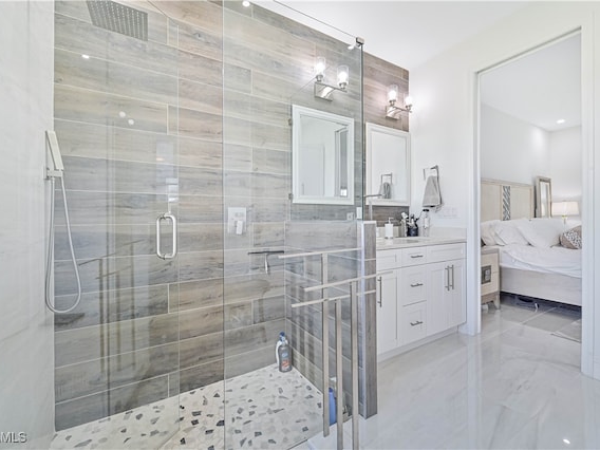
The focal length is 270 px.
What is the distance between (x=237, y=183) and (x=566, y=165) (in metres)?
6.41

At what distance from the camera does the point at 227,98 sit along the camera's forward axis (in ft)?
4.59

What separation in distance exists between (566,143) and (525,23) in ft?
13.8

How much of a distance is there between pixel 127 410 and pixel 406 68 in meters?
3.79

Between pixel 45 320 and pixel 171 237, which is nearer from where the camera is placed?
pixel 45 320

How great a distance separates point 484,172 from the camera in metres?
4.04

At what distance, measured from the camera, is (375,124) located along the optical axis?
275cm

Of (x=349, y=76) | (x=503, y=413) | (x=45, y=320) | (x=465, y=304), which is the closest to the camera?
(x=45, y=320)

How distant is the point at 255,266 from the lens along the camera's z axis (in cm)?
139

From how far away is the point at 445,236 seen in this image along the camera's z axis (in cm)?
271

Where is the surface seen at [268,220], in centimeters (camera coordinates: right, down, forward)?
(-17, -3, 147)

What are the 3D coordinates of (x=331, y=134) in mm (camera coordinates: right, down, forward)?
(222, -653, 1950)

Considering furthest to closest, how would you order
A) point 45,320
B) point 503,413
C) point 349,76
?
1. point 349,76
2. point 503,413
3. point 45,320

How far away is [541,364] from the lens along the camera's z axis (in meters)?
1.98

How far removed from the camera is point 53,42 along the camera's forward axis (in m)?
1.31

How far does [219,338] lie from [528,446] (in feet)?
5.63

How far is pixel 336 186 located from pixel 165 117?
46.6 inches

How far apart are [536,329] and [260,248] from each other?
2.84 metres

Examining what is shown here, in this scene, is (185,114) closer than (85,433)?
No

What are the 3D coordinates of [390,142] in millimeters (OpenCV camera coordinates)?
(946, -873, 2859)

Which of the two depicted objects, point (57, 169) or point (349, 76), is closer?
point (57, 169)

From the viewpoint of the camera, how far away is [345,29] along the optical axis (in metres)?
2.37

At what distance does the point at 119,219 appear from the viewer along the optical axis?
58.0 inches
